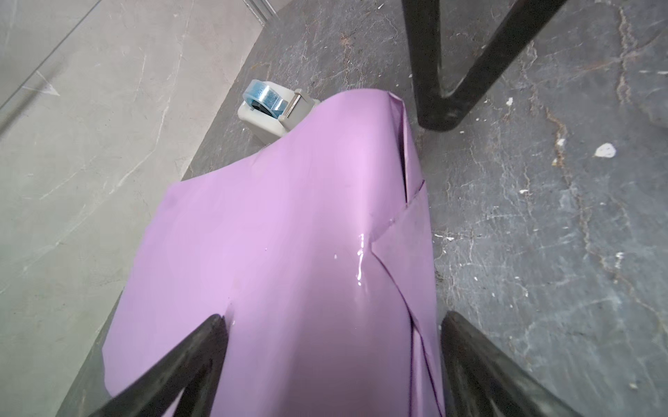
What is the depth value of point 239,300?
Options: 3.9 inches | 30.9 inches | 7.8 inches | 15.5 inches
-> 3.9 inches
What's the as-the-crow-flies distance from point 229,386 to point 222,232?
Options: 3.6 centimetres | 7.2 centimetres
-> 7.2 centimetres
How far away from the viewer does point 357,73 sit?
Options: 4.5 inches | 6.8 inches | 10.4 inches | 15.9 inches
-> 10.4 inches
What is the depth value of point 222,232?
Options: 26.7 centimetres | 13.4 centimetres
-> 13.4 centimetres
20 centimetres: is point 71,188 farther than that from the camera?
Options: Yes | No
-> Yes
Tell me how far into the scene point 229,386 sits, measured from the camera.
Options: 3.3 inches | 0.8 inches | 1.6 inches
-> 3.3 inches
